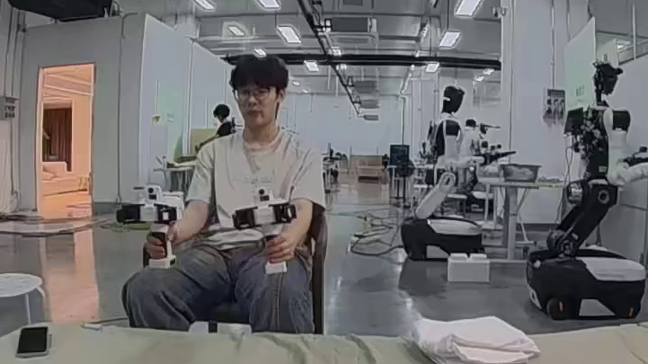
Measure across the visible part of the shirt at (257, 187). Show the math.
True size ~ 43.8 cm
Edges: (187, 196), (322, 179)
Apparent size = sqrt((322 - 187)**2 + (196 - 179)**2) = 136 px
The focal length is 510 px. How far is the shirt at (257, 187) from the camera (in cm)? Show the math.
Depth = focal length * true size / apparent size = 510 * 43.8 / 136 = 164.2 cm
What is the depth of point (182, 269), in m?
1.439
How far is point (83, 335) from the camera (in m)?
1.090
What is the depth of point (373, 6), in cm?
807.5
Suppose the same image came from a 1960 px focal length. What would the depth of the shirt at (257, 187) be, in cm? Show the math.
Depth = focal length * true size / apparent size = 1960 * 43.8 / 136 = 631.2 cm
